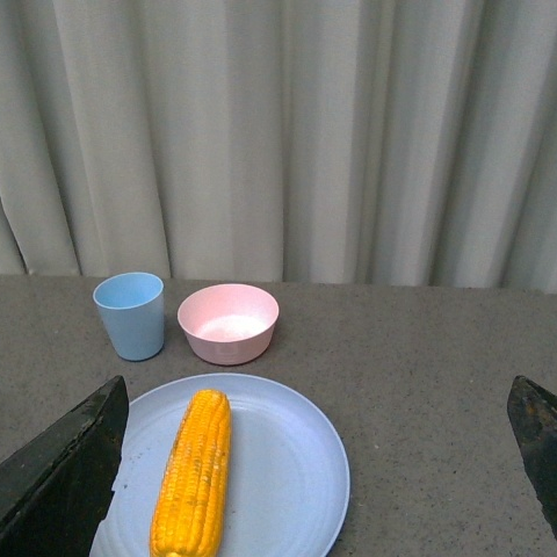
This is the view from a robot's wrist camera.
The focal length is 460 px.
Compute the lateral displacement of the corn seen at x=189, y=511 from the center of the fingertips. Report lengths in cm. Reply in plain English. Approximately 6.5 centimetres to the left.
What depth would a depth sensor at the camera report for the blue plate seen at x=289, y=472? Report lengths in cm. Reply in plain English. It's 39.6 centimetres away.
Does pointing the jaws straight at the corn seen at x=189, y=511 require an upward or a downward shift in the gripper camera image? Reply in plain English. Go down.
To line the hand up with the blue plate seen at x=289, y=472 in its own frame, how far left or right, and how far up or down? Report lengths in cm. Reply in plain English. It's 0.7 centimetres to the right and 26.9 centimetres down.
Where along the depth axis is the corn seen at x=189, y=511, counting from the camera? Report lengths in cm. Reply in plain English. 32.0 centimetres, roughly.
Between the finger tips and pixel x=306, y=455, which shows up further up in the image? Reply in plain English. The finger tips are further up in the image.
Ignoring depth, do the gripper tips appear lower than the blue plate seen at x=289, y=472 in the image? No.
